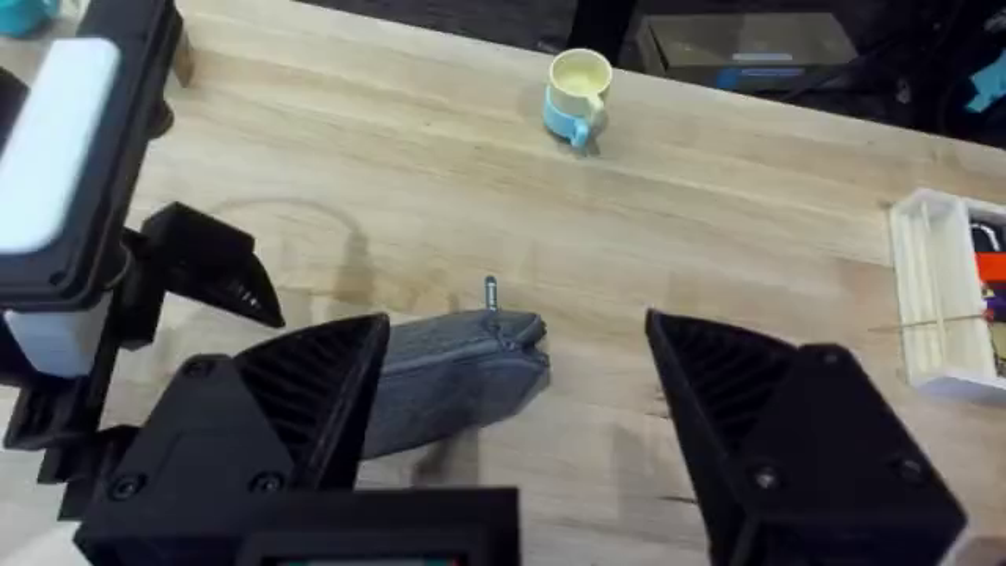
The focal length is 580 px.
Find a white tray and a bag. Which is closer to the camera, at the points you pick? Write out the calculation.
White tray: pixel (948, 299), depth ≈ 50.6 cm
Bag: pixel (456, 378), depth ≈ 37.0 cm
Compare the depths: 37.0 < 50.6
Closer to the camera: bag
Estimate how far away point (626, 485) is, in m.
0.43
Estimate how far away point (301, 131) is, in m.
0.53
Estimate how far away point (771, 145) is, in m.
0.59
